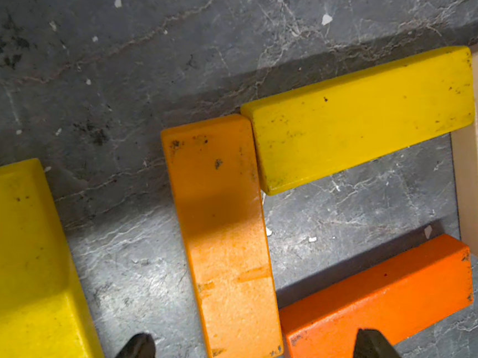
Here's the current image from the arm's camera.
Could a parallel gripper set to 6.1 centimetres close around the yellow block at column 336, row 124? yes
real length of the orange block at column 398, row 297, in cm? 8.9 centimetres
What's the range from the camera to the orange block at column 398, row 297, in cm? 15.4 centimetres
